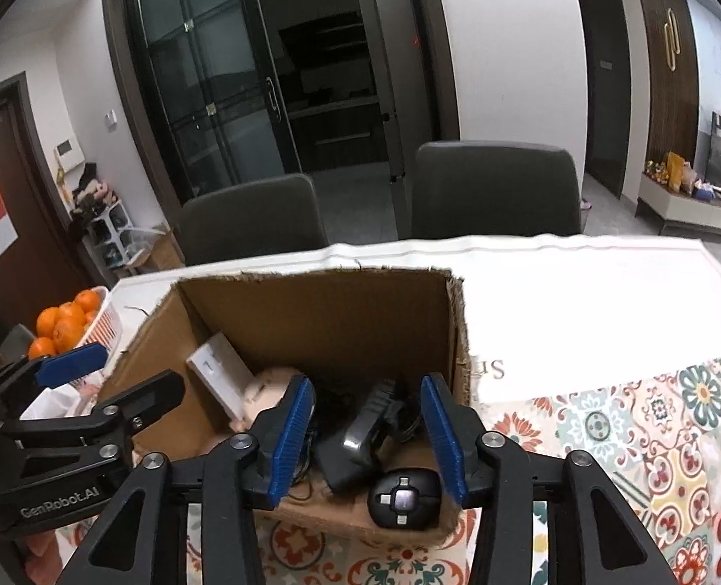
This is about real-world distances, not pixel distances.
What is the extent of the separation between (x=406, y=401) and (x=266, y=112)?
4.538ft

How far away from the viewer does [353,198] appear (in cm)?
247.0

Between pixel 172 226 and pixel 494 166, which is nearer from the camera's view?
pixel 494 166

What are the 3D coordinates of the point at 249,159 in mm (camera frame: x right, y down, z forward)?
(-546, -657, 1349)

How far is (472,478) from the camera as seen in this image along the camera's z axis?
6.1 centimetres

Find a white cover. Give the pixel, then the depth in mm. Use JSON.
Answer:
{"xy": [585, 299], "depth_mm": 326}

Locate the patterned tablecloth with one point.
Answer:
(661, 433)

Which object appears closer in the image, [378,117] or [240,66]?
[240,66]

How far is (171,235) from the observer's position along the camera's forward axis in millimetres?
1522

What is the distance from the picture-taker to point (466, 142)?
1.918 feet

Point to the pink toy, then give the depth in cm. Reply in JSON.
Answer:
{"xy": [269, 390], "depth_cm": 25.3}

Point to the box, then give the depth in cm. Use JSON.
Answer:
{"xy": [321, 308], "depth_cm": 22.2}

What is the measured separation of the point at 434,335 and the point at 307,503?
0.570 ft

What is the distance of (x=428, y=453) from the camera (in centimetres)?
22.7

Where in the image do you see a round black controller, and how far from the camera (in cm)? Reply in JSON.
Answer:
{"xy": [404, 499], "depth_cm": 17.5}

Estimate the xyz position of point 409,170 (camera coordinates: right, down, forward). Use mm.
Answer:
(239, -608, 1437)

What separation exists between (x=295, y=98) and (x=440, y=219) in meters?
2.972

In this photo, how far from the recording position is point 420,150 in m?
0.596

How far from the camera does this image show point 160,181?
1341 mm

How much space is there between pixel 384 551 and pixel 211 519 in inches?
8.14

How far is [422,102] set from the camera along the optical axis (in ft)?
3.880

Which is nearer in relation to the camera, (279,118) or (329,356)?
(329,356)
